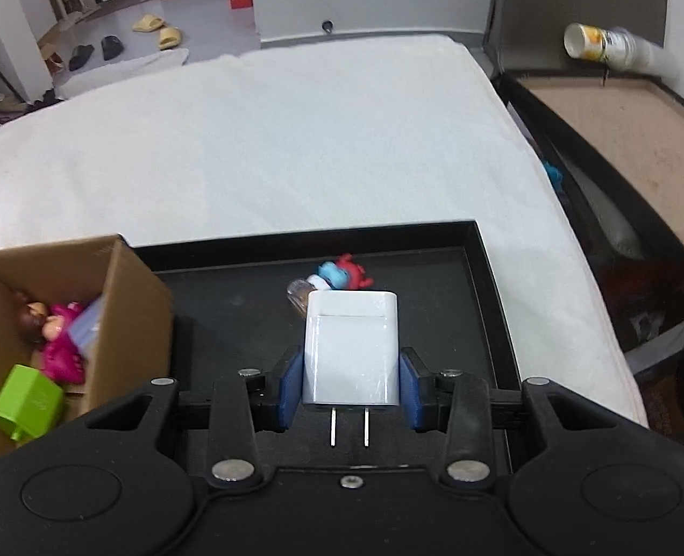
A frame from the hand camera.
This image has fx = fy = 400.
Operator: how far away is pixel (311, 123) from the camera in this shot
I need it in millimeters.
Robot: about 418 mm
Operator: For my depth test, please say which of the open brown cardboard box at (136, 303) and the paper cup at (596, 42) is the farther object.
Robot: the paper cup
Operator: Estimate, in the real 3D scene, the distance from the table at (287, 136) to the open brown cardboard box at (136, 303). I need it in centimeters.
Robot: about 26.0 cm
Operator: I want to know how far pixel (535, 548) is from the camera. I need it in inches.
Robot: about 1.5 in
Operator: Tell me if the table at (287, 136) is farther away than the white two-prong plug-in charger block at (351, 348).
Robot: yes
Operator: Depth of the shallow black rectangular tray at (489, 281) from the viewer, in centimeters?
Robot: about 27.3 cm
